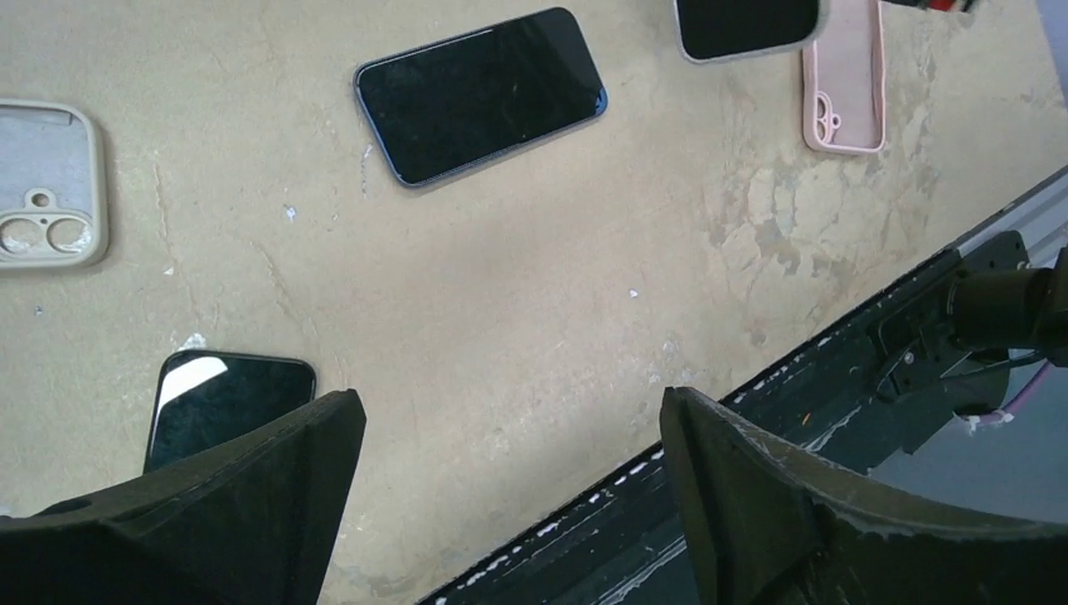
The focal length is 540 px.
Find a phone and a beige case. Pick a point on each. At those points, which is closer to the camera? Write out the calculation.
Phone: at (472, 95), depth ≈ 31.4 cm
Beige case: at (53, 207), depth ≈ 24.9 cm
Compare the depths: 24.9 < 31.4
Closer: beige case
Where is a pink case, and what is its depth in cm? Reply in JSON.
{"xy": [843, 125], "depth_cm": 42.0}
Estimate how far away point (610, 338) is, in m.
0.351
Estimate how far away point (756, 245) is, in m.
0.393
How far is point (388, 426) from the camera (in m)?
0.302
